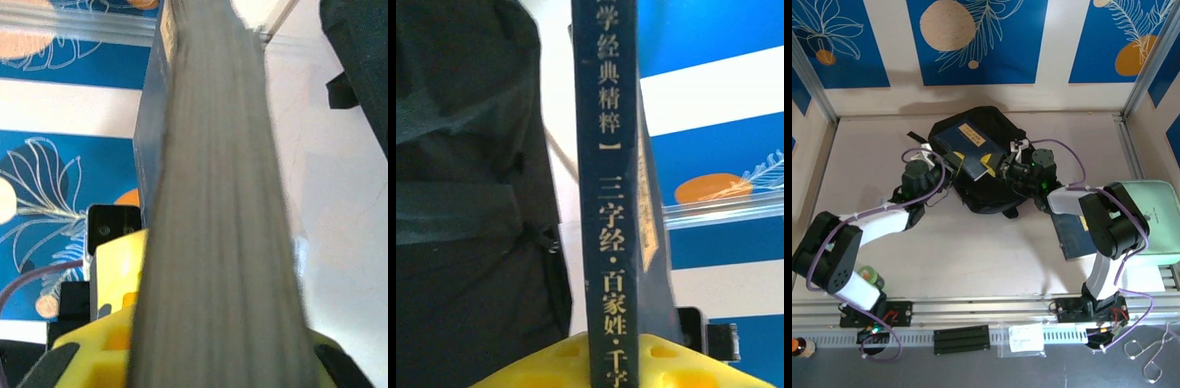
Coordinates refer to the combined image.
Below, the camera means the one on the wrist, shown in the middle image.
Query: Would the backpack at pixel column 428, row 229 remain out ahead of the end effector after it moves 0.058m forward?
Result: Yes.
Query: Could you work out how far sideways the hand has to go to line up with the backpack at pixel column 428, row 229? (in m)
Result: left 0.118
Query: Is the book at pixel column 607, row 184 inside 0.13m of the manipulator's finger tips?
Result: Yes.
